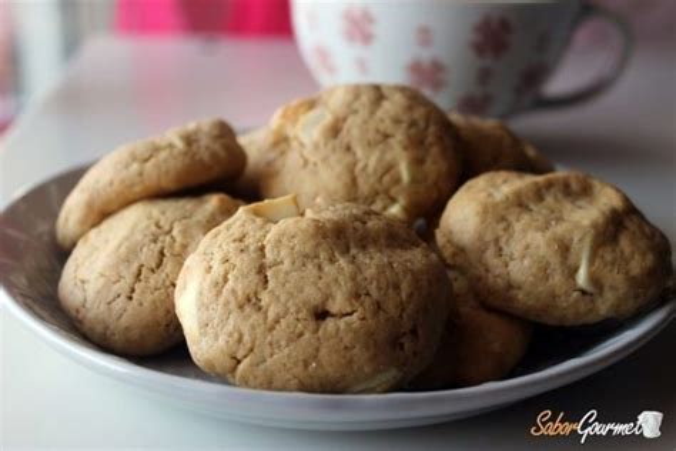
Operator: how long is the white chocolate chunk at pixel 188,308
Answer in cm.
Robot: Approx. 1.3 centimeters.
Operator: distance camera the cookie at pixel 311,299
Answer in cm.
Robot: Approx. 36.3 centimeters.
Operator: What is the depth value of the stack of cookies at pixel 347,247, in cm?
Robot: Approx. 37.6 centimeters.
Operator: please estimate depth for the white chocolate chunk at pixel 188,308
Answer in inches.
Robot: Approx. 14.7 inches.
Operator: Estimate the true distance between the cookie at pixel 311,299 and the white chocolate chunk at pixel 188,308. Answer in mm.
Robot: Approx. 31 millimeters.
